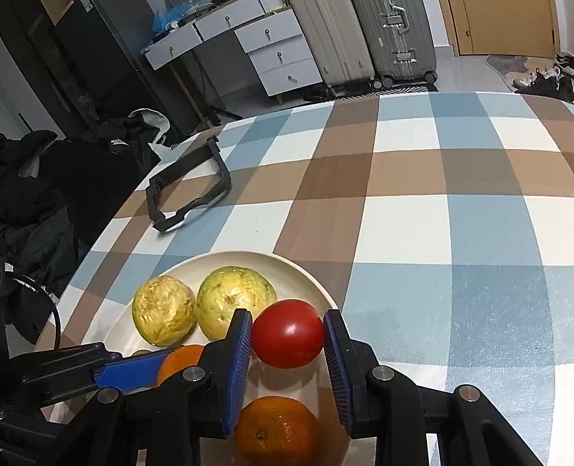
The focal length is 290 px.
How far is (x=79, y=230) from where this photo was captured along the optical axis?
54.4cm

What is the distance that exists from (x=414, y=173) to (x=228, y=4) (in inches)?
63.37

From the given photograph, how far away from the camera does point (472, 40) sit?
4.428 feet

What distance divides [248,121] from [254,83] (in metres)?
1.84

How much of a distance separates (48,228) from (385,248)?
2.262ft

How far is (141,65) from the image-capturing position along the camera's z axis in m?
1.54

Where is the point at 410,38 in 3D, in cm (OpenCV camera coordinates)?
(61.4, -99.1, 112.4)

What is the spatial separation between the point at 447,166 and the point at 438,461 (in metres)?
0.22

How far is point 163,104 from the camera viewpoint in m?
1.73

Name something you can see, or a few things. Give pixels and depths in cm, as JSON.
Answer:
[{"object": "small orange", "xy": [278, 435], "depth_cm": 9.9}, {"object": "red tomato", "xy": [287, 333], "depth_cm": 10.8}, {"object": "cream plate", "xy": [311, 281], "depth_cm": 15.7}]

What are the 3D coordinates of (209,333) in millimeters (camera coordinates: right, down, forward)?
(-42, 54, 146)

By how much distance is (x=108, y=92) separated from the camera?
1670 millimetres

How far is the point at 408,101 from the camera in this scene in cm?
31.4

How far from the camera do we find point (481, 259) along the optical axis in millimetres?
152

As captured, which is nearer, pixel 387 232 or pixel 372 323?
pixel 372 323

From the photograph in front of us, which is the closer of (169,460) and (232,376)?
(169,460)

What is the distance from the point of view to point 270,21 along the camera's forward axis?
4.090 feet
